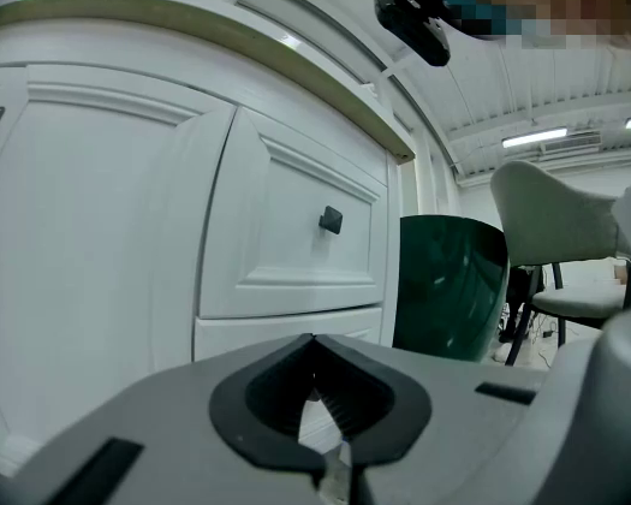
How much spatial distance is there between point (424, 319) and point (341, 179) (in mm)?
701

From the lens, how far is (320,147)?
0.759 ft

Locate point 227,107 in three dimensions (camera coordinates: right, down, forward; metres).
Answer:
(-0.094, -0.157, 0.153)

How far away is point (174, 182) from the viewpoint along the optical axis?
129 mm

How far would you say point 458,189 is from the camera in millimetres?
3307

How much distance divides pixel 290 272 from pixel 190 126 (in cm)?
18.5

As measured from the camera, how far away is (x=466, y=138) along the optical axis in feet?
7.415

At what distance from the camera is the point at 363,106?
25.2 centimetres

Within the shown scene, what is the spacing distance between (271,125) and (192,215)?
0.453 ft

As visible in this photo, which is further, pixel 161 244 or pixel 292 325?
pixel 292 325

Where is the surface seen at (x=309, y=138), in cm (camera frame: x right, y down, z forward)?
(-0.8, -15.3, 22.0)

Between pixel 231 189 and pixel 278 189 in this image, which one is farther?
pixel 278 189

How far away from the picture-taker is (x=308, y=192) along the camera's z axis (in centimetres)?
22.5

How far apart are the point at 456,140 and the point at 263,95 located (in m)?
3.711

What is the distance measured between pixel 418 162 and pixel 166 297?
2.829 metres

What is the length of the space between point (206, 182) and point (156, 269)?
8.8 centimetres

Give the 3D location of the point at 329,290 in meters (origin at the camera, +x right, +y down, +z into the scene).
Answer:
(0.019, 0.050, 0.236)

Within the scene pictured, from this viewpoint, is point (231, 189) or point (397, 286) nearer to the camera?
point (231, 189)

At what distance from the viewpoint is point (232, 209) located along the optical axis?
161 millimetres

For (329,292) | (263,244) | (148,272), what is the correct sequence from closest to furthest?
(148,272), (263,244), (329,292)

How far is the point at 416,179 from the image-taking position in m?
2.140

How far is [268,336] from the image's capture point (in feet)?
0.584

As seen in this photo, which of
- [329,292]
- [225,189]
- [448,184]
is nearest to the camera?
[225,189]
